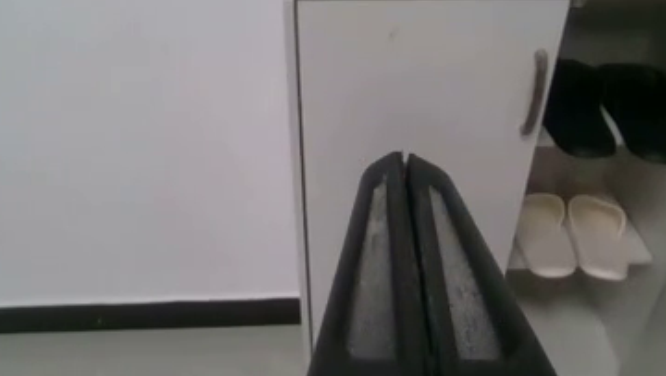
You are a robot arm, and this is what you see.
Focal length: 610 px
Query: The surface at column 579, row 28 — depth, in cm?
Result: 85.2 cm from the camera.
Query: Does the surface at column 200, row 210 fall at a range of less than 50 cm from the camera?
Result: No
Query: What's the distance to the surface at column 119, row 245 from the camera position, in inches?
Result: About 41.9 in from the camera.
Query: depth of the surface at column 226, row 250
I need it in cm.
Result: 108.6 cm from the camera.
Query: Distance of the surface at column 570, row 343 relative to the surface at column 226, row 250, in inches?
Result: Close to 24.3 in.
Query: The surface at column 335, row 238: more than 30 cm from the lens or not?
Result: Yes
